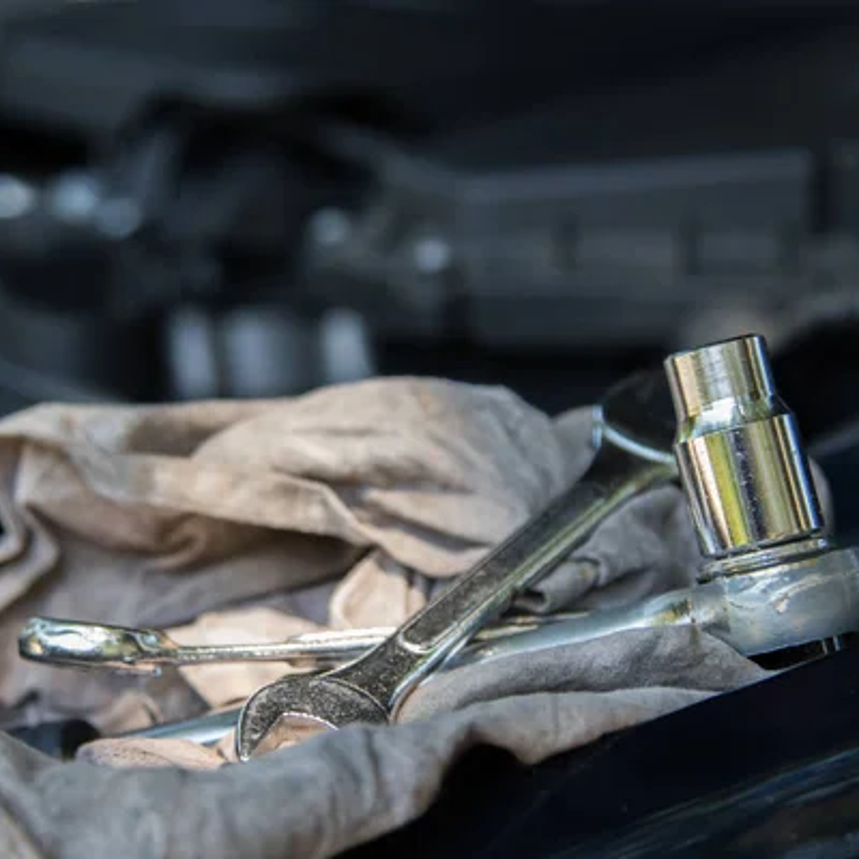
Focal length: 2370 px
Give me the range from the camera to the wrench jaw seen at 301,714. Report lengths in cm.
45.4 cm

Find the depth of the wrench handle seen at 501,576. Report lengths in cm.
48.6 cm

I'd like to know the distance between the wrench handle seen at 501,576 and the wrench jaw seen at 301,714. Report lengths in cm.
5.7 cm

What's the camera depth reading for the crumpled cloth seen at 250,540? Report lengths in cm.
53.6 cm

